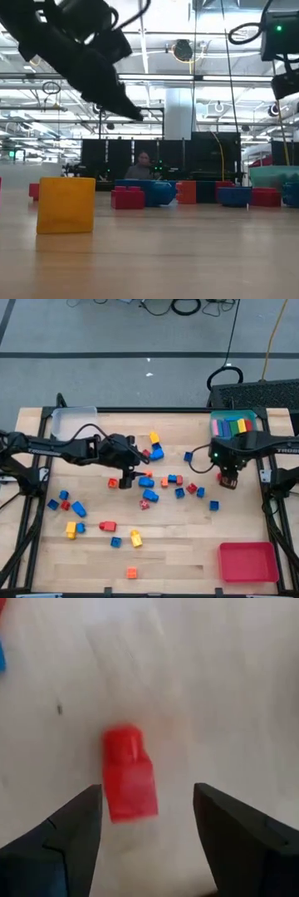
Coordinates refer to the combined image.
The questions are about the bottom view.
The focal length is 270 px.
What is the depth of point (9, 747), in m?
0.185
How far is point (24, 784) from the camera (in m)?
0.193
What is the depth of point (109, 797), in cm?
16.7
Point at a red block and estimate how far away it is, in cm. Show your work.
Pixel: (129, 774)
Endpoints: (102, 775), (153, 768)
Size in the image = √((153 - 102)² + (775 - 768)²) = 51 px
Actual size ≈ 3.1 cm
Depth = focal length × actual size / size in the image = 270 × 3.1 / 51 = 16.4 cm
